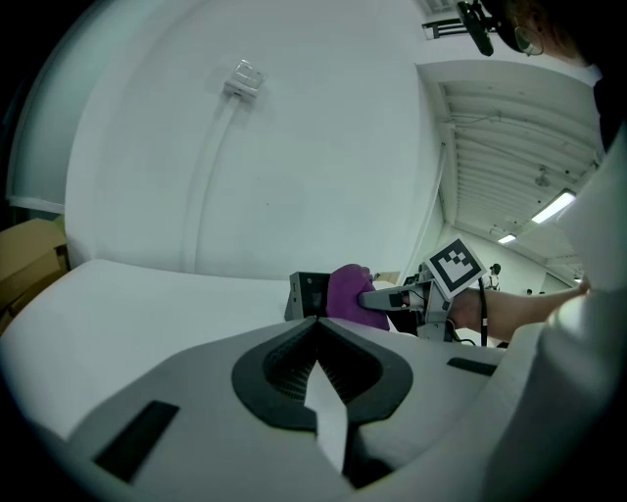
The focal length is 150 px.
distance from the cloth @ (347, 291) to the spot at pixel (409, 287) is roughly 10.2 centimeters
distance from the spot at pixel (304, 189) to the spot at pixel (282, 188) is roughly 7.5 centimeters
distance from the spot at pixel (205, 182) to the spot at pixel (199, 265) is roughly 21.6 centimeters
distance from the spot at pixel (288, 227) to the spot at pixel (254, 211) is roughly 12.4 centimeters
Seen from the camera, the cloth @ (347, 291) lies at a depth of 24.9 centimeters.
